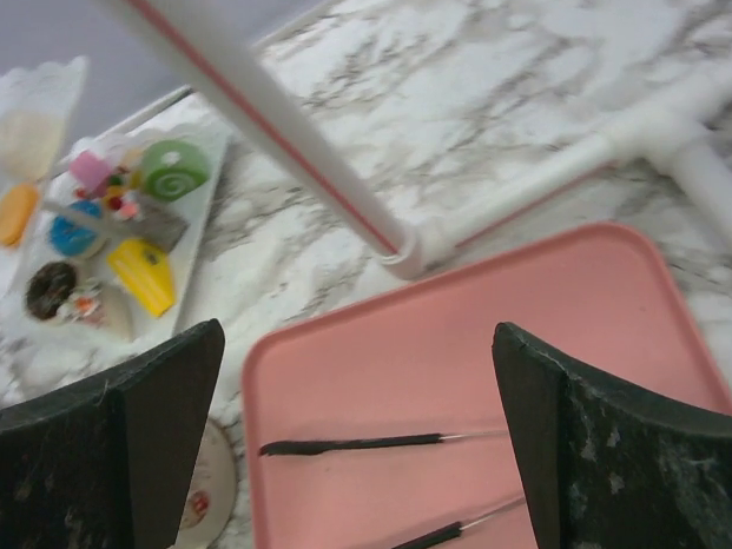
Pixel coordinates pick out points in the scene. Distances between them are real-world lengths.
Going straight from the spot at pixel x=659, y=235 to the spot at pixel x=67, y=495 covers 322 mm.
The actual distance between the spot at pixel x=25, y=43 and the spot at pixel x=236, y=51 is close to 484 mm.
The Euclidean distance from the spot at pixel x=93, y=223 to the spot at pixel x=299, y=502 measures 313 mm.
Between the spot at pixel x=67, y=495 and the spot at pixel x=25, y=43, the nearer to the camera turns out to be the spot at pixel x=67, y=495.
The scene depth at the spot at pixel x=284, y=310 is 387 mm.
From the lens, the spot at pixel x=299, y=502 is about 326 mm away.
Of the spot at pixel x=93, y=223 and the spot at pixel x=236, y=51, the camera is closer to the spot at pixel x=236, y=51.
